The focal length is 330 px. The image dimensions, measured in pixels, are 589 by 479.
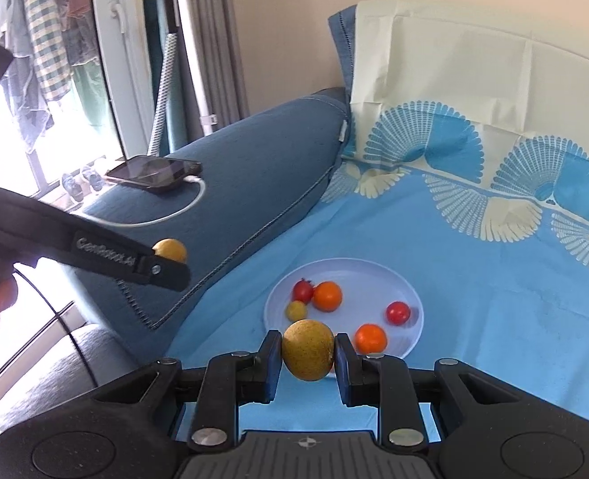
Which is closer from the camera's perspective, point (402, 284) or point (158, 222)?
point (158, 222)

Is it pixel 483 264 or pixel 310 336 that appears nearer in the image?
pixel 310 336

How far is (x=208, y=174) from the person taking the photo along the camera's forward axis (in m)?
0.456

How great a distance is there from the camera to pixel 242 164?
0.504 meters

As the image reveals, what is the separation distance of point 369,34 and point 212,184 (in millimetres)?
512

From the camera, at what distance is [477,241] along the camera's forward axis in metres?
0.511

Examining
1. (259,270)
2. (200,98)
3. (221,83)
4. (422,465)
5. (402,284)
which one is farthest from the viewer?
(221,83)

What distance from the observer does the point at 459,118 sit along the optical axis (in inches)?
23.30

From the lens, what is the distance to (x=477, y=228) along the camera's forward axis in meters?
0.537

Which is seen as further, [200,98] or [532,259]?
[200,98]

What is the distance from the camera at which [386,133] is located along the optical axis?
0.664 m

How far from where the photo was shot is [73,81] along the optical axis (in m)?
1.598

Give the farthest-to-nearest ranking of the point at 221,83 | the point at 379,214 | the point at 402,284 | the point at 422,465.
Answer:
1. the point at 221,83
2. the point at 379,214
3. the point at 402,284
4. the point at 422,465

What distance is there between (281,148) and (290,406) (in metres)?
0.420

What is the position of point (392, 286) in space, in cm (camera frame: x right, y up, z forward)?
(13.1, -6.3, 43.4)

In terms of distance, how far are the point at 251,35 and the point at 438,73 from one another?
667 millimetres

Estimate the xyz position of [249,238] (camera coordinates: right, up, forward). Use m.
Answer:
(-0.069, 0.002, 0.512)

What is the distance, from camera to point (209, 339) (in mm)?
392

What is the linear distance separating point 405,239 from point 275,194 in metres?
0.226

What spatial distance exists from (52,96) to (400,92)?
52.22 inches

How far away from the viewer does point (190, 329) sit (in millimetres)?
413

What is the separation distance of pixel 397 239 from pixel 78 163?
238.9 cm

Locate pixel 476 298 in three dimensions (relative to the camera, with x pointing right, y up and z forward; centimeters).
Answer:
(25.7, -8.0, 41.8)
